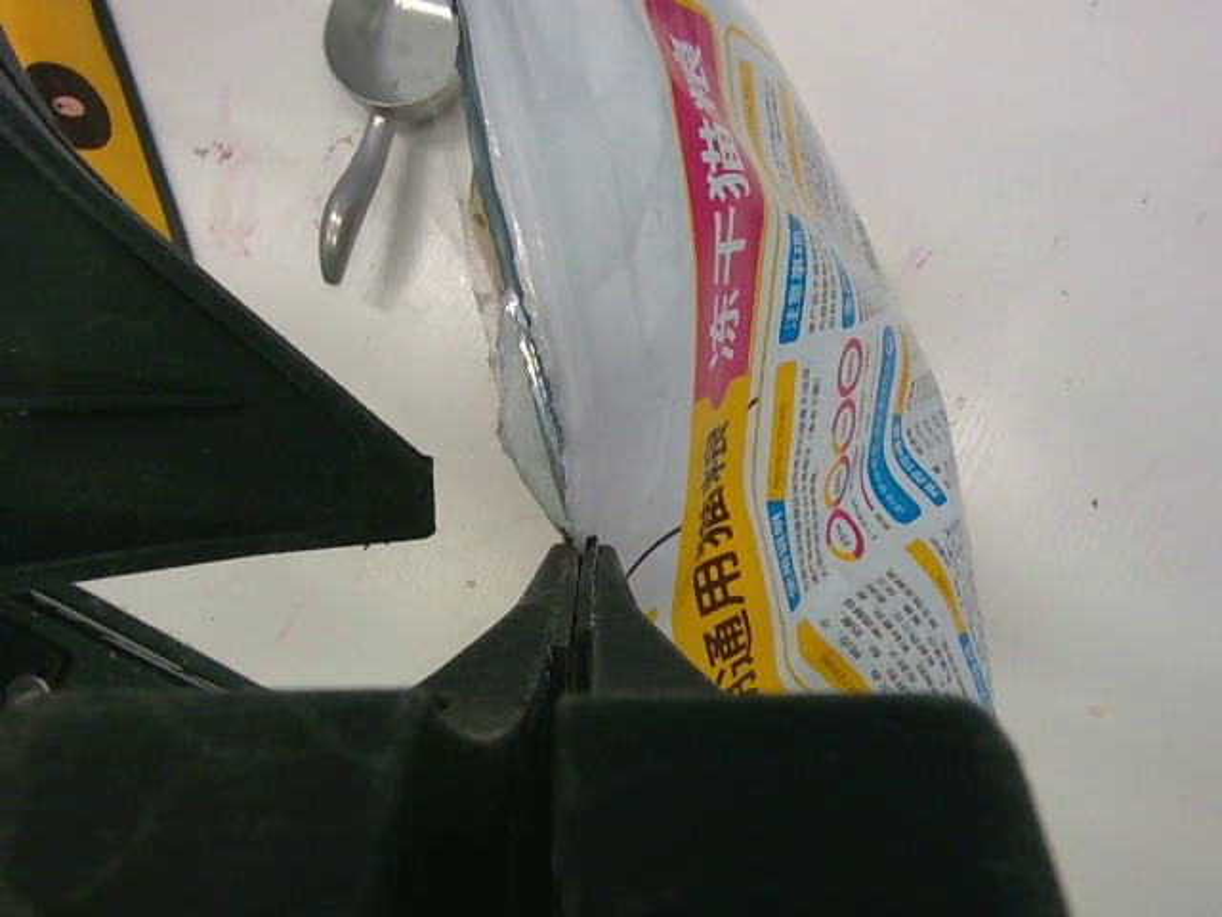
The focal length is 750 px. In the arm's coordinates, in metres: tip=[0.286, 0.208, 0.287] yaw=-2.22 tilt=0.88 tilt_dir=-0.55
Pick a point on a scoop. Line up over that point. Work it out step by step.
Scoop: at (392, 48)
Where the gripper would land: (663, 497)
Offset right in the image: about -0.153 m
Offset up in the image: about 0.262 m
Image right, in the arm's axes = (cos(yaw), sin(yaw)) = (cos(-2.22), sin(-2.22)) = (-0.605, -0.797)
Image up, in the arm's axes = (-sin(yaw), cos(yaw)) = (0.797, -0.605)
Move = offset right * image right + offset up * image up = -0.153 * (-0.605, -0.797) + 0.262 * (0.797, -0.605) = (0.301, -0.037) m
Target = tip + move = (0.286, 0.208) + (0.301, -0.037) = (0.587, 0.171) m
Length of the move = sqrt(0.301^2 + (-0.037)^2) = 0.303 m
Lined up before moving (within 0.02 m)? 0.303 >= 0.02, so no
